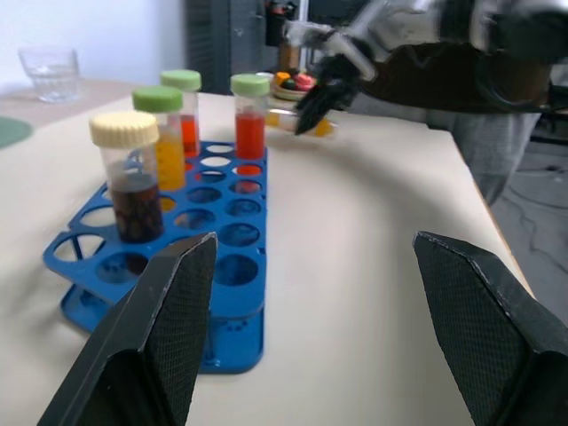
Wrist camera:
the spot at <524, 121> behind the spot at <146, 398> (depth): 0.634 m.
